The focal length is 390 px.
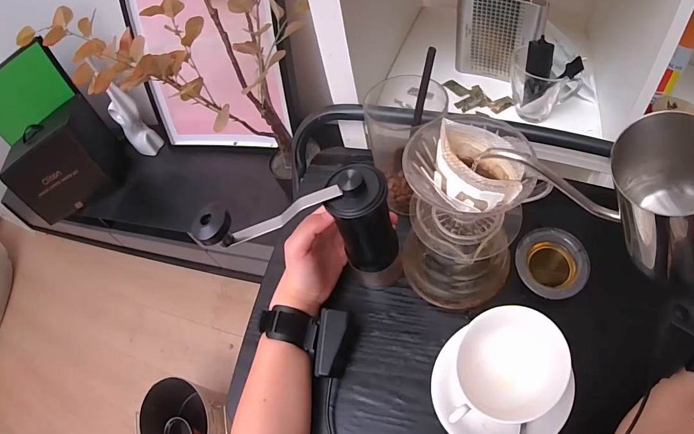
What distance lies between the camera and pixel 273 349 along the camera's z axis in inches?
14.27

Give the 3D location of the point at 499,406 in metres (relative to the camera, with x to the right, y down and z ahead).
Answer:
(0.119, 0.153, 0.272)

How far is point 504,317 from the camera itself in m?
0.302

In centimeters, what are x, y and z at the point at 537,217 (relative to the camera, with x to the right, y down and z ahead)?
(23.6, -0.4, 44.8)

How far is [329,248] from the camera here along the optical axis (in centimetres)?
41.9

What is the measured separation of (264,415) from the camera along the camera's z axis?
328 millimetres

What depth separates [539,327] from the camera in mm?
290

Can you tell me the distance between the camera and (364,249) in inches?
15.02

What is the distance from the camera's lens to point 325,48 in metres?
0.449

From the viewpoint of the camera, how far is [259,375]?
0.351 meters

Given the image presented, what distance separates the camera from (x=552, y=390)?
0.874 ft
